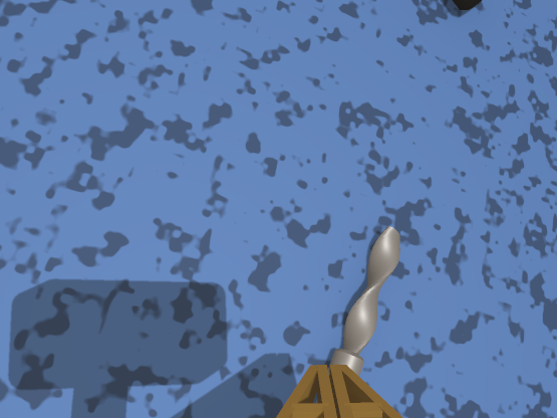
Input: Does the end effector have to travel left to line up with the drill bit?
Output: Nope.
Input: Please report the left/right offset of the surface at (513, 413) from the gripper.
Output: Right: 7.9 cm.
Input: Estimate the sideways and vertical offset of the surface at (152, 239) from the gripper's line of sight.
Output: Left: 5.5 cm, up: 1.8 cm.
